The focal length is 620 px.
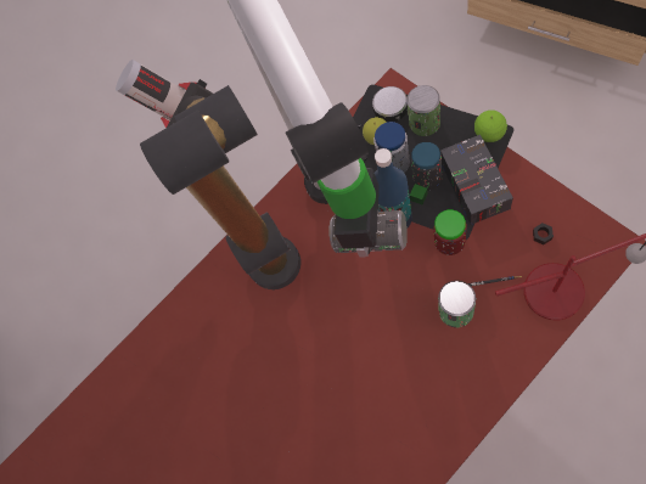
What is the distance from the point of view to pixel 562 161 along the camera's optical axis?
2192 mm

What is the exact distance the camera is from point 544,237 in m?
1.322

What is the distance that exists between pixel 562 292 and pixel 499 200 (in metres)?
0.235

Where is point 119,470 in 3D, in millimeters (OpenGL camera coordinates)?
(-435, -489, -1341)

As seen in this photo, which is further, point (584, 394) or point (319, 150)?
point (584, 394)

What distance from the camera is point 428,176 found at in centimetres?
136.0

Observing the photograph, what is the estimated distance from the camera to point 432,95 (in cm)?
139.1

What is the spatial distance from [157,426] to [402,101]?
93.0 cm

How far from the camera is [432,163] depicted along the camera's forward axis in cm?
132.0

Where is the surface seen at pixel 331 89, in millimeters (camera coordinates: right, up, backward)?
(36, 610, -2480)

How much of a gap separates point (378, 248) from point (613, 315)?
4.237 feet

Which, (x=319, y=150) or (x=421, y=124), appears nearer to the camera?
(x=319, y=150)

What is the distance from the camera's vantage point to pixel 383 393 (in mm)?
1292

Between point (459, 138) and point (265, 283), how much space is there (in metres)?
0.570

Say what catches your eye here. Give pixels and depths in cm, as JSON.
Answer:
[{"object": "jar", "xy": [426, 165], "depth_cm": 132.1}, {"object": "box", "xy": [476, 179], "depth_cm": 135.2}, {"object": "can", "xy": [456, 303], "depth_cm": 121.8}, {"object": "bottle", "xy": [150, 89], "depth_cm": 122.2}]

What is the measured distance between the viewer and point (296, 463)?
4.185 ft

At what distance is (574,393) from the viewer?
191.7cm

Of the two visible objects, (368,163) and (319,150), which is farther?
(368,163)
